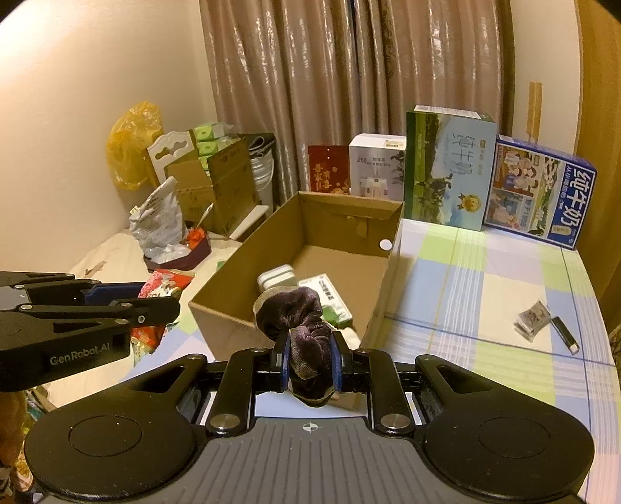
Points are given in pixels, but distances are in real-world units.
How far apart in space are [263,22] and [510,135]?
153.3 centimetres

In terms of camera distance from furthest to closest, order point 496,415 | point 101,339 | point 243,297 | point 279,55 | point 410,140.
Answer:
point 279,55, point 410,140, point 243,297, point 101,339, point 496,415

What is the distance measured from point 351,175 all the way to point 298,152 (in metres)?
1.153

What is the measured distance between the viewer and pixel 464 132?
1.651 feet

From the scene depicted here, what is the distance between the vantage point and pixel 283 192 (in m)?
1.888

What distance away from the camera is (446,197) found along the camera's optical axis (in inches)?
24.31

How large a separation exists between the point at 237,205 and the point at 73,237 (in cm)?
97.5

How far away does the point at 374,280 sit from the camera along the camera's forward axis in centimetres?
53.5

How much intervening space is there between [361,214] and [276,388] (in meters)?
0.482

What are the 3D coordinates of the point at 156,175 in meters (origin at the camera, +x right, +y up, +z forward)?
(-0.776, 0.474, 1.277)

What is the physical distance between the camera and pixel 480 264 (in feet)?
1.753

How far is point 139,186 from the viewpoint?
135.2 centimetres

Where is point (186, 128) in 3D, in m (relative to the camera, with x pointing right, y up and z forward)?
(-0.860, 0.982, 1.741)

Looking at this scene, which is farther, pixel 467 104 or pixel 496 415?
pixel 467 104

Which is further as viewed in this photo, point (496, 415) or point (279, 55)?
point (279, 55)

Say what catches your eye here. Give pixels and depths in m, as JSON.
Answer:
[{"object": "bunched purple velvet pouch", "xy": [299, 322], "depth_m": 0.146}, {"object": "green-and-white carton", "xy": [330, 297], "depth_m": 0.465}, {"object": "checked tablecloth", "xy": [485, 279], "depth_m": 0.499}, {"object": "small sachet", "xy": [531, 321], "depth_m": 0.373}, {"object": "white adapter", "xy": [276, 278], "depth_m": 0.467}]

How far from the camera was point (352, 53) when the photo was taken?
47.45 inches

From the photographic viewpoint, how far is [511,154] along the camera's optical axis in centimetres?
50.8
